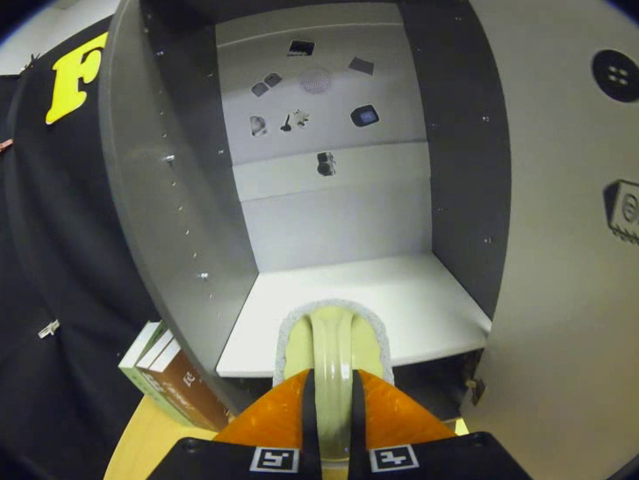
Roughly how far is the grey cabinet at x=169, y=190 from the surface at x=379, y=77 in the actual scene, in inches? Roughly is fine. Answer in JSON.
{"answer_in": 16}

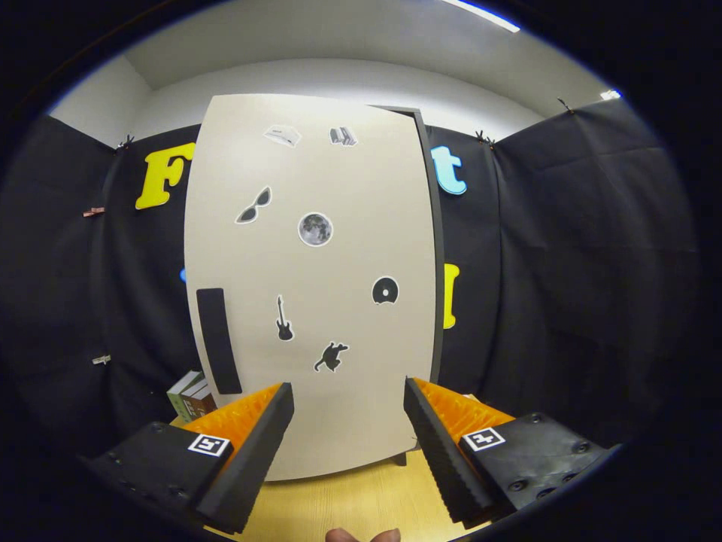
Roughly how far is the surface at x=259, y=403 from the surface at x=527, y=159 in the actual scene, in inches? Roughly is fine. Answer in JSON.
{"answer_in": 55}

